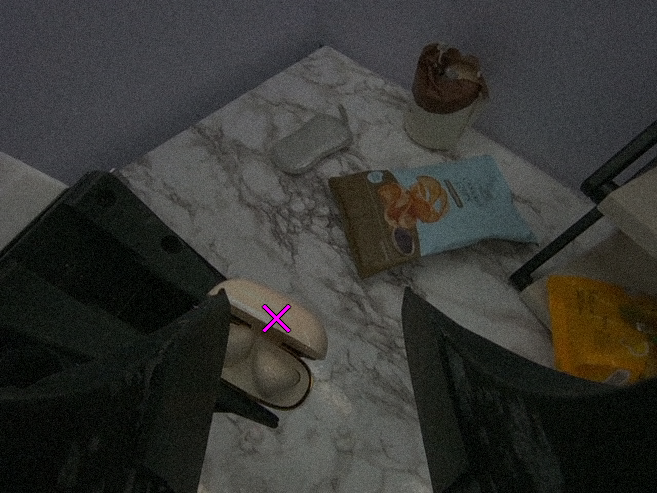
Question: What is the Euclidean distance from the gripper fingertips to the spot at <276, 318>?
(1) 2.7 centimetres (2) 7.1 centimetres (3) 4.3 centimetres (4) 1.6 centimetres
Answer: 4

